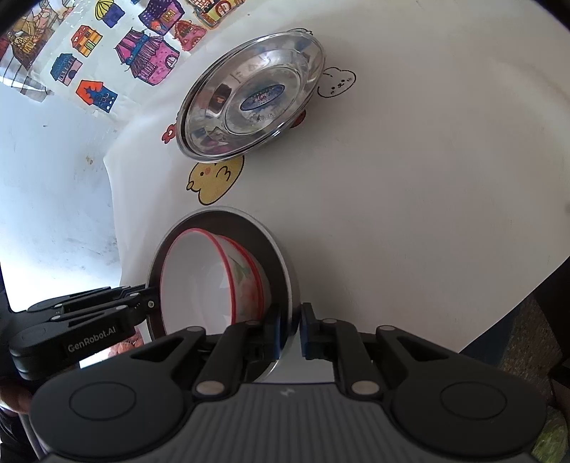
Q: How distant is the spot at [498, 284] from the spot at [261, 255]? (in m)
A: Approximately 0.153m.
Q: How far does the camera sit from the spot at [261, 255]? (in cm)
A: Approximately 14.5cm.
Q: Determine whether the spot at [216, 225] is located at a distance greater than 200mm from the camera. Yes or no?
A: No.
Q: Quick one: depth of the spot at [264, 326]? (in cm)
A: Approximately 10.1cm.
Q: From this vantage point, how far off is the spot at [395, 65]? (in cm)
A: Approximately 18.5cm.
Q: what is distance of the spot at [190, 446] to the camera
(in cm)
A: Approximately 3.6cm.
